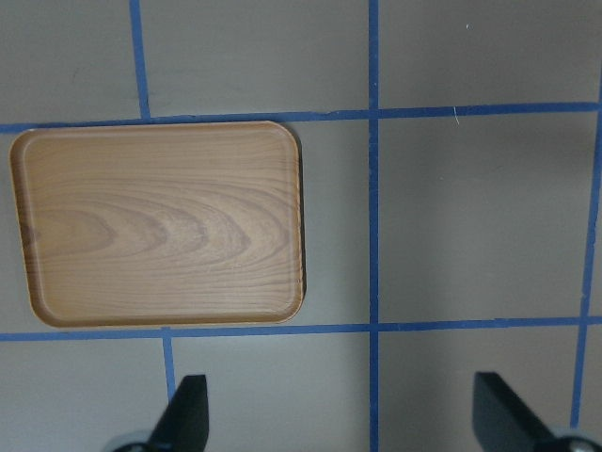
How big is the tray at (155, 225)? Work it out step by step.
Actual size ≈ 31.1 cm
Opposite edges: (21, 229), (300, 221)
Apparent size = √((300 - 21)² + (229 - 221)²) = 279 px
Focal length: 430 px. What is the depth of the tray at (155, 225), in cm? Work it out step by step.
Distance = focal length · actual size / apparent size = 430 · 31.1 / 279 = 47.9 cm
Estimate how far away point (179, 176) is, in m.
0.474
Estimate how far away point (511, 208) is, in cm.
47.9
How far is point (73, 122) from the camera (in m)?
0.466
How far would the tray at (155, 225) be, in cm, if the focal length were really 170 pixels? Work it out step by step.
Distance = focal length · actual size / apparent size = 170 · 31.1 / 279 = 18.9 cm
